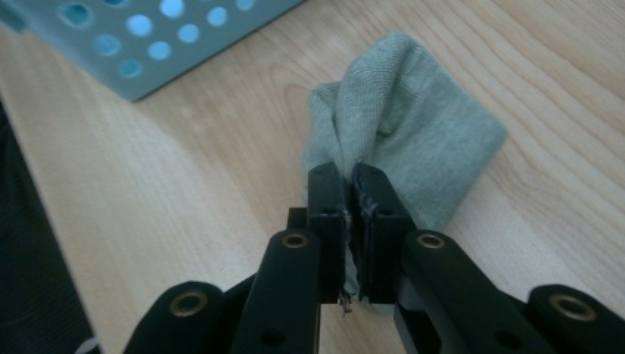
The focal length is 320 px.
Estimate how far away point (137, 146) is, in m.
0.153
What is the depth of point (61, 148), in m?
0.155
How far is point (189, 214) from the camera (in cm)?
14.1
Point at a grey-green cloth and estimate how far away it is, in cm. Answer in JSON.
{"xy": [400, 121], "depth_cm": 13.0}
